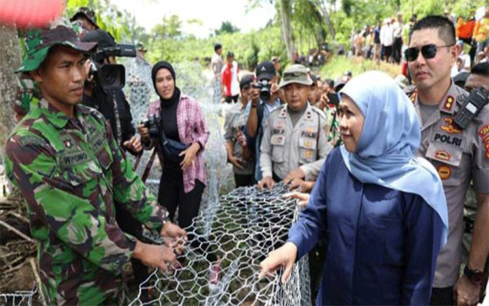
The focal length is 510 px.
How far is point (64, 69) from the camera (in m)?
1.57
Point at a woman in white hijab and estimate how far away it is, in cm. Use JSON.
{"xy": [371, 204], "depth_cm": 156.0}
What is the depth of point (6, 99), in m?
2.58
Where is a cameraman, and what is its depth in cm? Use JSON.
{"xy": [121, 135], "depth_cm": 251.1}
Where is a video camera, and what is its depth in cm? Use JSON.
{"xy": [103, 53], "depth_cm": 227.3}
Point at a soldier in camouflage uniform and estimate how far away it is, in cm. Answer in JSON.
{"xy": [77, 182], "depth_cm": 157.3}
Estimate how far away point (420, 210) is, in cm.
151.5
